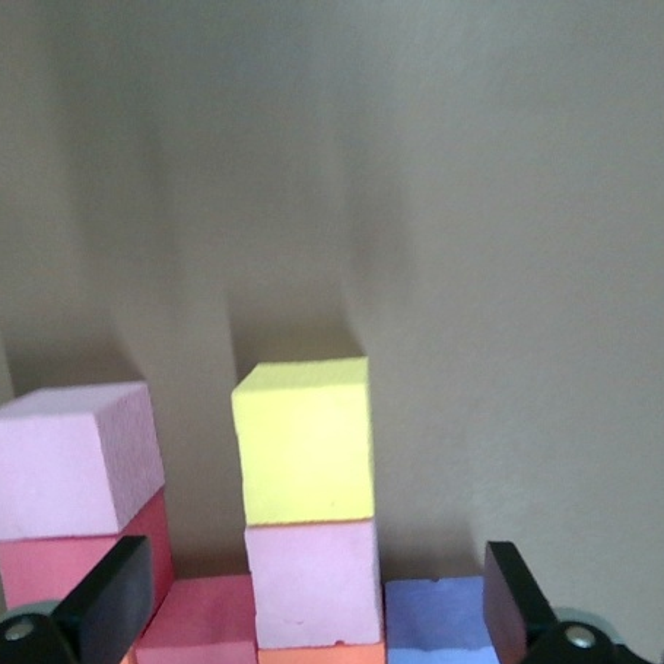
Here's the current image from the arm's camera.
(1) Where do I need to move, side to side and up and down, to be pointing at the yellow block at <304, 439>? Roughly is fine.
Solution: 1 centimeter to the left, then 2 centimeters up
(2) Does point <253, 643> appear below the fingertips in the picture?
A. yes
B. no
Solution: A.
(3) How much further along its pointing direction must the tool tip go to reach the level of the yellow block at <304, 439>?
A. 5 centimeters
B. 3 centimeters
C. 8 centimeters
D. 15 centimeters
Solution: C.
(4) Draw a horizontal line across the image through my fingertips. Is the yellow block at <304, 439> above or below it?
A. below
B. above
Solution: B.
